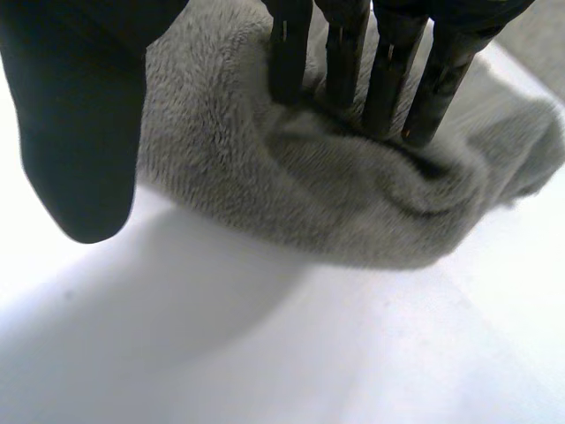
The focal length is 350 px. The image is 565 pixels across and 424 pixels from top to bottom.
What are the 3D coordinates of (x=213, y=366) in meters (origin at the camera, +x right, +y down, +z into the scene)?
(-0.032, 0.075, 0.166)

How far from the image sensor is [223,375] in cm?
16.6

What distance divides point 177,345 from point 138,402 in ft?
0.089

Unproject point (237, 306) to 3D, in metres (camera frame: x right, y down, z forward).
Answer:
(-0.022, 0.050, 0.180)

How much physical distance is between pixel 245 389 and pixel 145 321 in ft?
0.190

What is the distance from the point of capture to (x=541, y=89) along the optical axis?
0.557m

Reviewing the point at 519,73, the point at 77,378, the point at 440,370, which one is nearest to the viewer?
the point at 77,378

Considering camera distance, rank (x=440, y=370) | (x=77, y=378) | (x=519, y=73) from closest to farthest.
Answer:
(x=77, y=378) → (x=440, y=370) → (x=519, y=73)

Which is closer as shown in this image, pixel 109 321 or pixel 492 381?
pixel 109 321

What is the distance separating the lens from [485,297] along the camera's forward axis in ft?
0.797

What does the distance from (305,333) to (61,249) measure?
12.8 cm

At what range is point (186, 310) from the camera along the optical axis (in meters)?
0.171

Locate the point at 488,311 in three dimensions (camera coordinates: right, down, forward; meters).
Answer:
(0.145, 0.071, 0.238)

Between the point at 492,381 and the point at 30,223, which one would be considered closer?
the point at 30,223

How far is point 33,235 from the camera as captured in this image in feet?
0.529

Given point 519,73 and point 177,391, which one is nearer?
point 177,391

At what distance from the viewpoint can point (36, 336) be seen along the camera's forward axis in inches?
5.76

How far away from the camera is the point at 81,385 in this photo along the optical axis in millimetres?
146

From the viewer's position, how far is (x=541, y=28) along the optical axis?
0.554 m

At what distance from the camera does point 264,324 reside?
0.595 feet

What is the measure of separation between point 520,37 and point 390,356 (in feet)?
2.060

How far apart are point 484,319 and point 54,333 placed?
0.826ft
